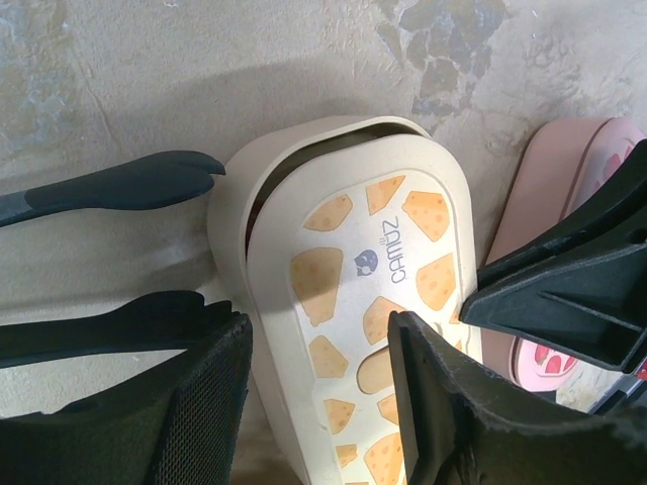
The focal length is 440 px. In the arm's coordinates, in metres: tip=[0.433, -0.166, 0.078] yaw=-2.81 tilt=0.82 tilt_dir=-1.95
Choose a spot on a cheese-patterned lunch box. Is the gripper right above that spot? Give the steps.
Cheese-patterned lunch box: at (340, 212)
Spot straight below the gripper: (307, 304)
Error right in the image ≈ 0.012 m
Error up in the image ≈ 0.033 m
Image right, in the arm's axes = (cos(yaw), sin(yaw)) = (cos(-2.81), sin(-2.81)) = (-0.946, -0.326)
Image up, in the arm's axes = (-sin(yaw), cos(yaw)) = (0.326, -0.946)
Move = error right × image right + error up × image up = 0.012 × (-0.946, -0.326) + 0.033 × (0.326, -0.946) = (-0.001, -0.035) m
New position = tip + move = (0.433, -0.166) + (-0.001, -0.035) = (0.432, -0.201) m
Length of the move = √((-0.001)² + (-0.035)²) = 0.035 m
Lined up (within 0.02 m)? 0.035 ≥ 0.02, so no
